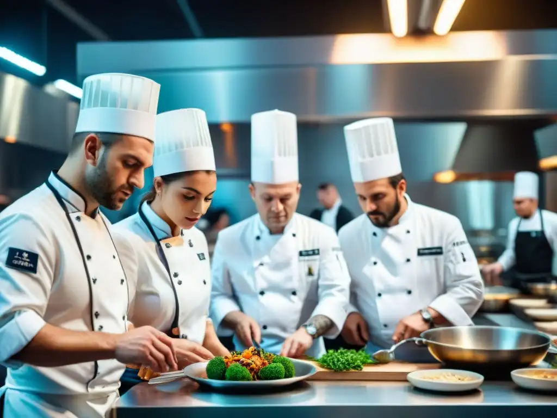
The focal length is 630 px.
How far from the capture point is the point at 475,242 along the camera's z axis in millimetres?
5246

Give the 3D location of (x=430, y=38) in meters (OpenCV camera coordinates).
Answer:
(1.04, -1.16, 4.29)

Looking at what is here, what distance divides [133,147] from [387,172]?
141cm

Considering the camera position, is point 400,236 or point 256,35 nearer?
point 400,236

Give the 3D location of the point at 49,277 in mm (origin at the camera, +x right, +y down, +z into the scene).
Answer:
(-604, 182, 1658)

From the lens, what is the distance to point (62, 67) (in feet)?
19.5

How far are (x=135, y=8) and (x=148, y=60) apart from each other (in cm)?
165

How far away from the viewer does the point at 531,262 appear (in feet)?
17.3

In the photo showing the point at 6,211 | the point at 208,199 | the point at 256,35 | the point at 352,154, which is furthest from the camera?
the point at 256,35

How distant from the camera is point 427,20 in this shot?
3.60 metres

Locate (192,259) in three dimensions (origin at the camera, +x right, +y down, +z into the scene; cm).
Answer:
(-33, 19, 240)

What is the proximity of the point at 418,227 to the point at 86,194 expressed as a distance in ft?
5.68

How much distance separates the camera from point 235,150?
4492 mm

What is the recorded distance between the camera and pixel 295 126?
3051 millimetres

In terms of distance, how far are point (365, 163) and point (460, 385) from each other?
4.51 ft

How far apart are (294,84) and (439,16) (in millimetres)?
1299

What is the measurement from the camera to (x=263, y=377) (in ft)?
5.96

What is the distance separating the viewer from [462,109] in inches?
170

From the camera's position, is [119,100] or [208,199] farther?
[208,199]

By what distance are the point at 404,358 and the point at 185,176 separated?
108 cm

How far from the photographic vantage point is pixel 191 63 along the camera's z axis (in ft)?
14.4

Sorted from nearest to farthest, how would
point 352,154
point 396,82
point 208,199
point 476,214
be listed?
point 208,199
point 352,154
point 396,82
point 476,214

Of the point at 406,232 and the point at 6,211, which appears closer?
the point at 6,211
